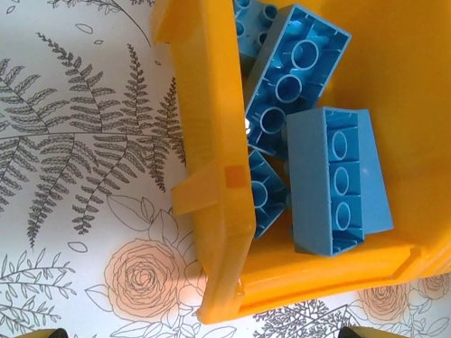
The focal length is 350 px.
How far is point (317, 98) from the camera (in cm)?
16.8
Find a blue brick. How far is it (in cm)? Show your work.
Location: (303, 50)
Endpoints: (254, 65), (319, 98)
Size in pixels = sqrt((319 - 254)**2 + (98 - 65)**2) = 73 px
Physical size ~ 3.5 cm
Distance = focal length * physical size / size in pixels = 350 * 3.5 / 73 = 16.8 cm
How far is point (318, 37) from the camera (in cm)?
16.4
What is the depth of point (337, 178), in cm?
16.5
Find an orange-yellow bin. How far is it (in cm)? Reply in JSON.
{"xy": [411, 65], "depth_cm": 16.3}
